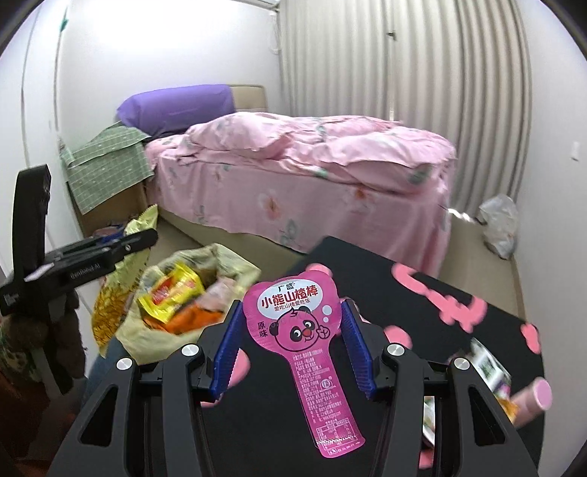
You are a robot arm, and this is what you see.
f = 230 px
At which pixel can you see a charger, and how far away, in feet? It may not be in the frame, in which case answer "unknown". unknown
Where in the image do you see the pink bear-shaped wrapper, and how far from the camera (in feet)? It may not be in the frame, in which case answer "unknown". 298,334, 0.4 ft
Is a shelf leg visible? no
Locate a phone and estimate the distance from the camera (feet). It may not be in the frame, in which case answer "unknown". unknown
Locate a yellow packet and estimate the distance from the camera (feet). It may not be in the frame, in which case answer "unknown". 172,292, 1.2 ft
What's the depth to the point at 133,127? Answer in a sentence. The z-distance from the camera to the point at 133,127 is 4.5 ft.
